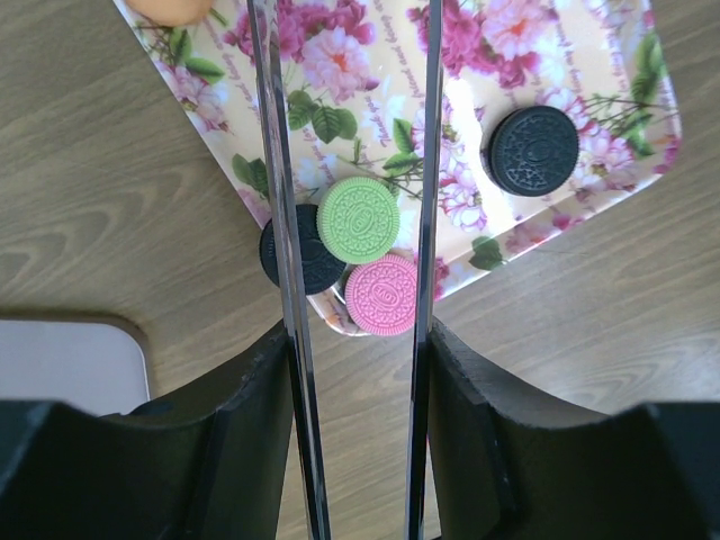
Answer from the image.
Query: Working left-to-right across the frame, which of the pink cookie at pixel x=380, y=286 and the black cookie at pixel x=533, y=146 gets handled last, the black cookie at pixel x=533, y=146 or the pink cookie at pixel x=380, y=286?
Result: The black cookie
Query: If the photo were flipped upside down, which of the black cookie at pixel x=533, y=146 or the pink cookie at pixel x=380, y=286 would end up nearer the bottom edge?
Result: The black cookie
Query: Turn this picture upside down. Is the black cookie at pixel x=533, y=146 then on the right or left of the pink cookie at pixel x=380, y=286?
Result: Left
